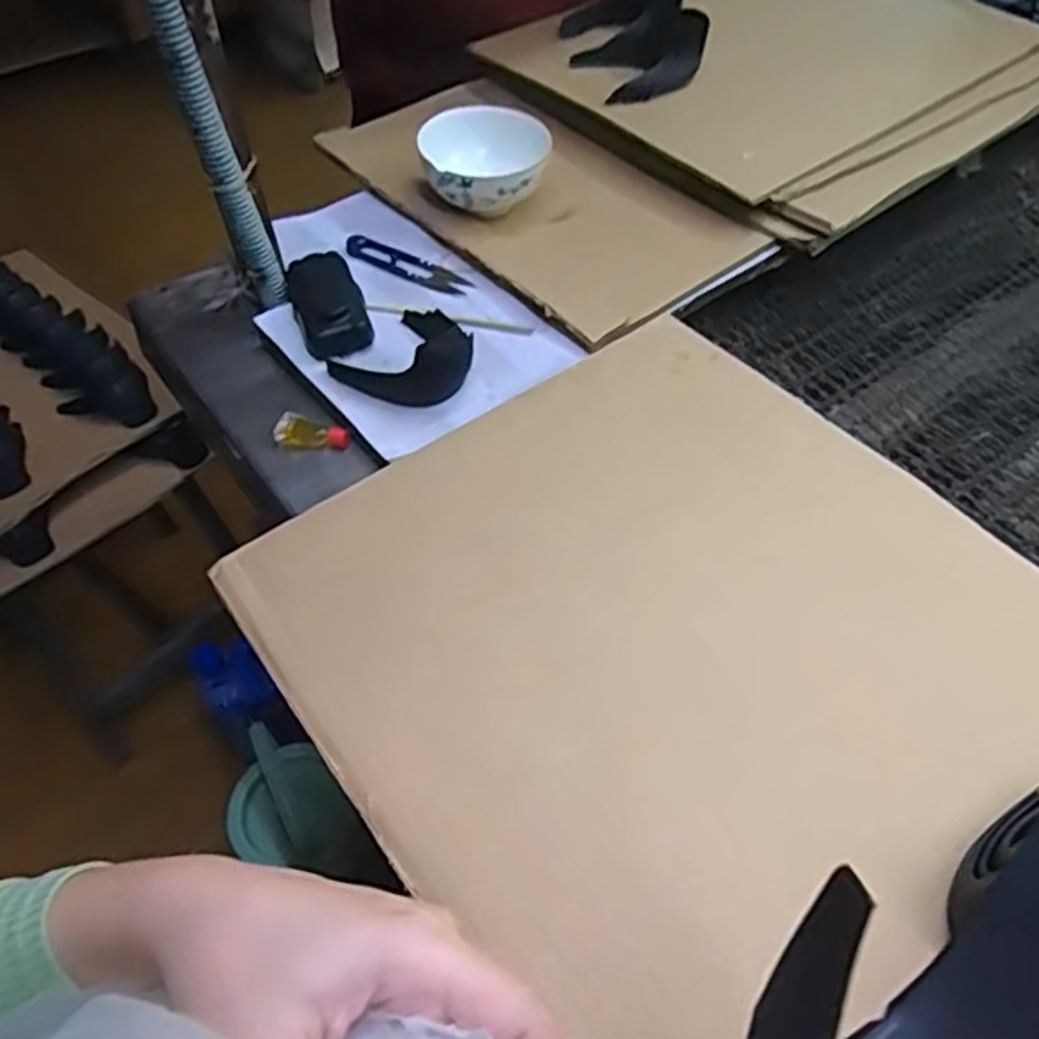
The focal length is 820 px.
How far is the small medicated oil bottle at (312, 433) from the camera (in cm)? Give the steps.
Edges: (274, 426), (348, 447)
Real size: about 5.6 cm
Apparent size = sqrt((348 - 274)^2 + (447 - 426)^2) = 77 px
Depth = focal length * real size / apparent size = 820 * 5.6 / 77 = 59.6 cm
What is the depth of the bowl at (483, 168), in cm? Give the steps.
Edges: (416, 147), (552, 147)
Real size: about 11.9 cm
Apparent size = 552 - 416 = 136 px
Depth = focal length * real size / apparent size = 820 * 11.9 / 136 = 71.8 cm
